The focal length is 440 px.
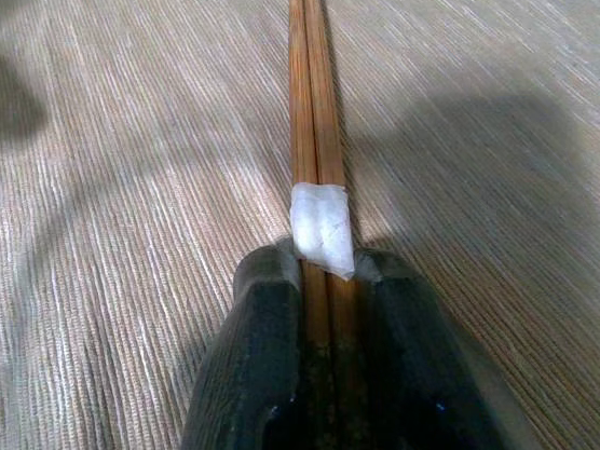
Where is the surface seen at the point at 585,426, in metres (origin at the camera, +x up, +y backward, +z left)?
(-0.038, -0.083, -0.054)

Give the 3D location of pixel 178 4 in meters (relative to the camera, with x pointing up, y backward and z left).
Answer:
(0.080, -0.156, 0.044)

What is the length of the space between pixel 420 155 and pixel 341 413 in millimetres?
72

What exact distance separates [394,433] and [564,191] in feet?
0.27

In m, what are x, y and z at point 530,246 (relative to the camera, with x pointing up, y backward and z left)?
(-0.005, -0.104, -0.055)

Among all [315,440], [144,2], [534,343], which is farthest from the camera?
[144,2]

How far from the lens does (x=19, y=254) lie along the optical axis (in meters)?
0.11

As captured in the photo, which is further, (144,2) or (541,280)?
(144,2)

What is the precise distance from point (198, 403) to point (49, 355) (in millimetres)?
53

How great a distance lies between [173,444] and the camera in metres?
0.08

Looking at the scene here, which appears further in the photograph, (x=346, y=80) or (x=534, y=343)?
(x=346, y=80)

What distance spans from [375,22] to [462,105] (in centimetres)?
4.5

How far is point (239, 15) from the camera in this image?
0.495ft

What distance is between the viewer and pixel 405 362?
62mm

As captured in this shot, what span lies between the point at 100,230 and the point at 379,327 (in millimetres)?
76

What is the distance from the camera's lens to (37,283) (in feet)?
0.34

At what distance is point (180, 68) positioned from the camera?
0.14 m

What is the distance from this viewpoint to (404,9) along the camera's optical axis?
5.95 inches

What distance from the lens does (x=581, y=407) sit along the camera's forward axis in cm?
8.5

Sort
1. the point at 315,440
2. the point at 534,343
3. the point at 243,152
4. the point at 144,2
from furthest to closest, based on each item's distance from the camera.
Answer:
1. the point at 144,2
2. the point at 243,152
3. the point at 534,343
4. the point at 315,440

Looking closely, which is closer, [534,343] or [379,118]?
[534,343]

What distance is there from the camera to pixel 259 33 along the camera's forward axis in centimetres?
14.5

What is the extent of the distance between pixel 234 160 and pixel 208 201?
0.01 metres
